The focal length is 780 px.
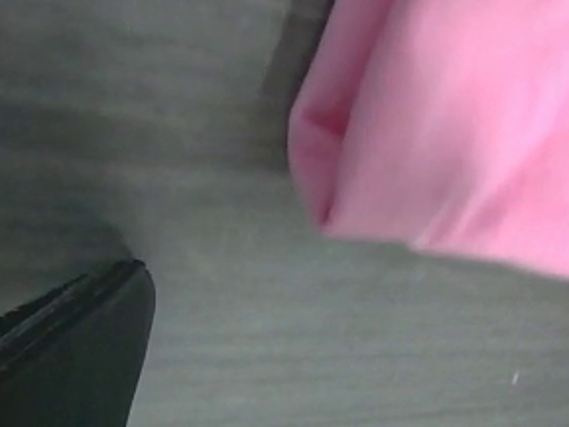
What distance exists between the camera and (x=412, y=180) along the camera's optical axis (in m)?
0.159

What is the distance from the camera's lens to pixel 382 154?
0.496ft

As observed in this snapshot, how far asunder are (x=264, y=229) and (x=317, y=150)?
0.87 inches

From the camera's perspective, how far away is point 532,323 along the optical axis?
0.710 feet

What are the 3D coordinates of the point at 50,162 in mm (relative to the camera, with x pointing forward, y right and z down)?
(144, -41, -9)

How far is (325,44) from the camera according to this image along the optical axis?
0.156 meters

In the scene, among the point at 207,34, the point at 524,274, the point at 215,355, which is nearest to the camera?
the point at 207,34

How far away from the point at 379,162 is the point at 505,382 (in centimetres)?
10.1

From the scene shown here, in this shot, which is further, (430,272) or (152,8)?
(430,272)

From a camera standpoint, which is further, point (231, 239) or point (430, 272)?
point (430, 272)

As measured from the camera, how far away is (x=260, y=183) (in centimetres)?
16.3

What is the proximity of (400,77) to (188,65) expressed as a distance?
40 mm

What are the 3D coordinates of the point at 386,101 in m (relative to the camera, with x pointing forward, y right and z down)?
(0.147, 0.020, -0.022)

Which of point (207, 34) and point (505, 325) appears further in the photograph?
point (505, 325)

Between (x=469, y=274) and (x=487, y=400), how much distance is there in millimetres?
44

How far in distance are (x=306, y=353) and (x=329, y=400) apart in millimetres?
17

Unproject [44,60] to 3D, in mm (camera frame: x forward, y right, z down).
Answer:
(137, -41, -26)

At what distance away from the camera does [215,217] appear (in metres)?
0.161

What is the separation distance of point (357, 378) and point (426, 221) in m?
0.051

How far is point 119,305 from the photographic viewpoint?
13.7cm

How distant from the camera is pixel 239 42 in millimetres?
150

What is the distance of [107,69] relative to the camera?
142 mm

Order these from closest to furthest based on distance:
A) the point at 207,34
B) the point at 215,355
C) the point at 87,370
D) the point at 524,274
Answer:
the point at 87,370 → the point at 207,34 → the point at 215,355 → the point at 524,274
